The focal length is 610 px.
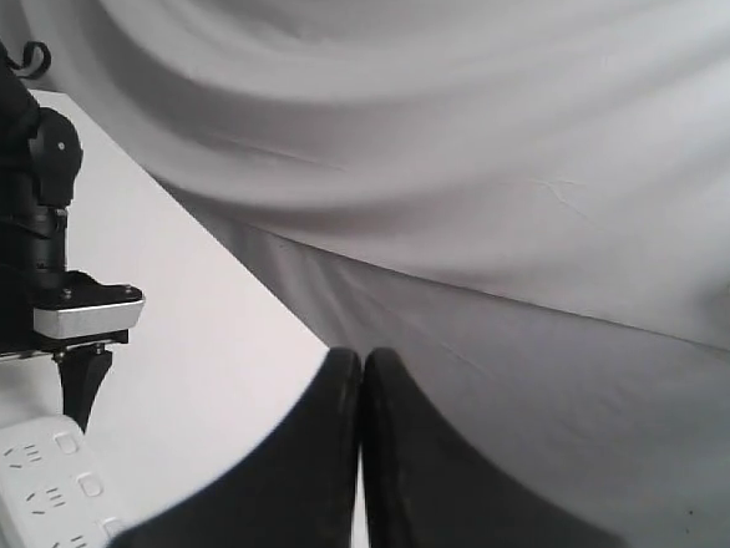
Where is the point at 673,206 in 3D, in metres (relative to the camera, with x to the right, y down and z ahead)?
(0.499, -0.111, 1.010)

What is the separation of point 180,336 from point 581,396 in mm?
777

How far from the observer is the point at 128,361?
62.6 centimetres

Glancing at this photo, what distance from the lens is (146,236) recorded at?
0.836m

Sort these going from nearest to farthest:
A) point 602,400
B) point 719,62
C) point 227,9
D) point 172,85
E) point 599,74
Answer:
1. point 719,62
2. point 599,74
3. point 602,400
4. point 227,9
5. point 172,85

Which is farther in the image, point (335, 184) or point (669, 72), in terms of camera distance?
point (335, 184)

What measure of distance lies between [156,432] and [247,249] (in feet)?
3.422

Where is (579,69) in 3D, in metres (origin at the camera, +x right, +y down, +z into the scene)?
(0.361, -0.345, 1.034)

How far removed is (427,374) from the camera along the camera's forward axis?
1.326 m

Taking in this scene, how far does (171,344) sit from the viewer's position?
2.219 feet

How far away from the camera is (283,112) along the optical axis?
137.6cm

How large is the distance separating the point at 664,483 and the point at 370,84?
36.22 inches

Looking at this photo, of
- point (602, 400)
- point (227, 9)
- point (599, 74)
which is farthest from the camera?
point (227, 9)

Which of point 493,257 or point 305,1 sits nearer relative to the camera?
point 493,257

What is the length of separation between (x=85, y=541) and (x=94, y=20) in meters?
1.561

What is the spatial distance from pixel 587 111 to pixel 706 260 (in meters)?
0.308

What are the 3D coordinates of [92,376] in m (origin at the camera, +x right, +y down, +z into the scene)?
(-0.225, 0.085, 0.511)

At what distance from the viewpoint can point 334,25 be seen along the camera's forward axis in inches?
50.27

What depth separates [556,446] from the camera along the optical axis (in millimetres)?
1193

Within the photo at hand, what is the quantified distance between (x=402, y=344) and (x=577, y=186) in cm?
50.1

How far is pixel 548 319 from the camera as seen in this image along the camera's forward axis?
45.85 inches

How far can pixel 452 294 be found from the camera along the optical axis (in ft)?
4.164

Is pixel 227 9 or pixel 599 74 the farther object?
pixel 227 9
